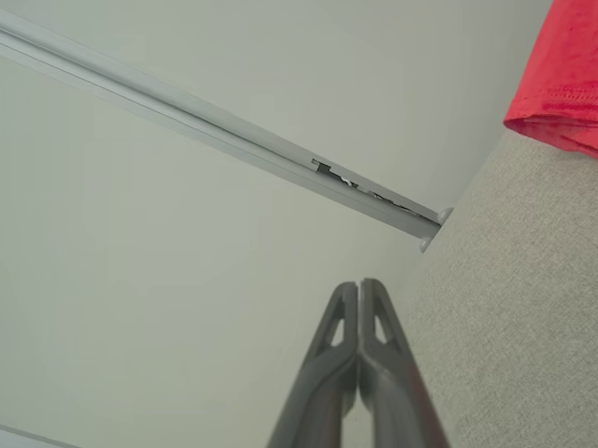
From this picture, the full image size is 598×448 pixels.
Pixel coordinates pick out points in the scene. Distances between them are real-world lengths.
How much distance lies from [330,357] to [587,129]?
0.211 metres

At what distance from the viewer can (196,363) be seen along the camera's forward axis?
0.971 metres

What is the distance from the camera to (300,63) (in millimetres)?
673

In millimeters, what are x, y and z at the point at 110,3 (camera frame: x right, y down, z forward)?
(-288, -338, 677)

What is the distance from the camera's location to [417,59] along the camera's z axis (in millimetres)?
642

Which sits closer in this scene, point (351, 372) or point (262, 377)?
point (351, 372)

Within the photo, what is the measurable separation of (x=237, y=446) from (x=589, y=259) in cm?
112.0

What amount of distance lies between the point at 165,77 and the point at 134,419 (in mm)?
858

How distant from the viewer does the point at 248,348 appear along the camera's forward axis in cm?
93.8

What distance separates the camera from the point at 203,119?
739 millimetres

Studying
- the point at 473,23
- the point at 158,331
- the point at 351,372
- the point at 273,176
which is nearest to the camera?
the point at 351,372

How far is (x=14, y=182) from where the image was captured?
0.825 meters

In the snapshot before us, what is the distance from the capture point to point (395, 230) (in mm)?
782

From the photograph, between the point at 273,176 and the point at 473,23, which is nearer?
the point at 473,23

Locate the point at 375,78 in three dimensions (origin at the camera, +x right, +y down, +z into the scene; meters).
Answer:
(0.126, -0.239, 0.666)

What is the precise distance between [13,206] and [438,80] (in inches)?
32.54

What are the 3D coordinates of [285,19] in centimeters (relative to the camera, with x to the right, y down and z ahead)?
(-2.0, -31.6, 64.9)

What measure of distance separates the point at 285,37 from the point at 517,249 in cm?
53.7

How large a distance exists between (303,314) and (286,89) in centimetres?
46.4

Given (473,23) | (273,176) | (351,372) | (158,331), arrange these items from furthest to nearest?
(158,331)
(273,176)
(473,23)
(351,372)

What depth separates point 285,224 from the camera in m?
0.802

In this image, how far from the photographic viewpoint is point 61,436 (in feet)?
3.636

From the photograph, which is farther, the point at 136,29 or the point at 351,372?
the point at 136,29
